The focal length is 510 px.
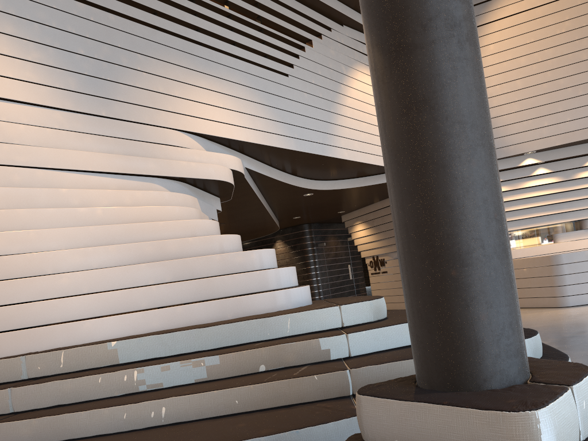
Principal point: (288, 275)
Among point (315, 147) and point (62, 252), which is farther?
point (315, 147)

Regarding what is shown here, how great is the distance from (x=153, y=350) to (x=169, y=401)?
522mm

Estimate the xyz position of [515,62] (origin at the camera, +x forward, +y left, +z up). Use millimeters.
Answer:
(8637, -3887, 3624)

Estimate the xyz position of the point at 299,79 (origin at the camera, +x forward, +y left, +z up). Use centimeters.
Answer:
(720, -16, 278)

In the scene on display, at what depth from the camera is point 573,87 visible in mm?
8287

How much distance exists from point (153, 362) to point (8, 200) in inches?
68.5

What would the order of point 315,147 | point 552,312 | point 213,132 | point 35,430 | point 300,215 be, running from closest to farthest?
point 35,430, point 213,132, point 315,147, point 552,312, point 300,215

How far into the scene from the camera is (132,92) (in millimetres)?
4926

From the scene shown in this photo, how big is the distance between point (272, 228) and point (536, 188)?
20.8ft

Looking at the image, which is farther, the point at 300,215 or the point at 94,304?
the point at 300,215

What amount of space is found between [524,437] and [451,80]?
1083 millimetres

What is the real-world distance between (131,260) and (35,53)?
1.95 metres

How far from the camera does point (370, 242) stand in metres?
13.3

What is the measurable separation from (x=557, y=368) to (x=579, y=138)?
8048 mm

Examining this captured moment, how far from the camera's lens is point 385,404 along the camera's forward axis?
5.51 feet

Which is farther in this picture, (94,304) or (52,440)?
(94,304)

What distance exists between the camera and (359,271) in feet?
46.3

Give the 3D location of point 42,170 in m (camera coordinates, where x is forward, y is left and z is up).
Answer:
(4.12, 2.00, 0.85)

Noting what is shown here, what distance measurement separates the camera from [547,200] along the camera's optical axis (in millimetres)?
9230

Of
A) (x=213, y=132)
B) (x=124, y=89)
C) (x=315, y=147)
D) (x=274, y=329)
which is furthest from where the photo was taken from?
(x=315, y=147)

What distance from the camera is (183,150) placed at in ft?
17.6

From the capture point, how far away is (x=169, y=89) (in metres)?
5.30

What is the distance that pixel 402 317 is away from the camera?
151 inches
